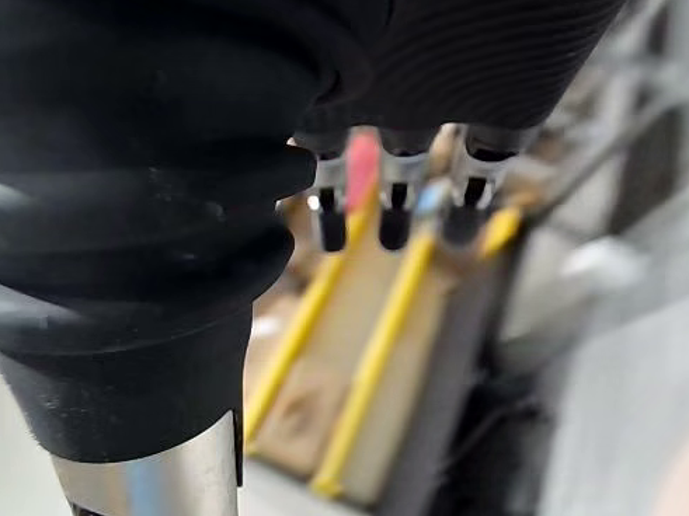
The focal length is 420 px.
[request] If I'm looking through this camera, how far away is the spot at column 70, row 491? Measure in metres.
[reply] Roughly 0.073 m.
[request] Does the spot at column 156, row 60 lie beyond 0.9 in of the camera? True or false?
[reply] True.
